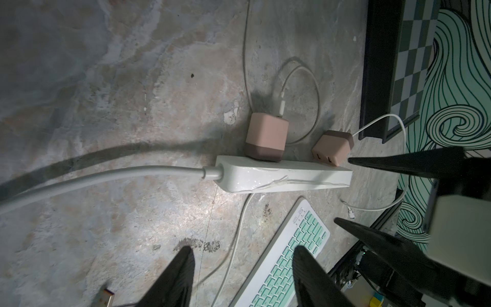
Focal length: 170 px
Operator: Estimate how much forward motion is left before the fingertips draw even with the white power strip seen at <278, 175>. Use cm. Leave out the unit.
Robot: 9.3
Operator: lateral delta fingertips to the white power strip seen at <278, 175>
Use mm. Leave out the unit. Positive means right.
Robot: 39
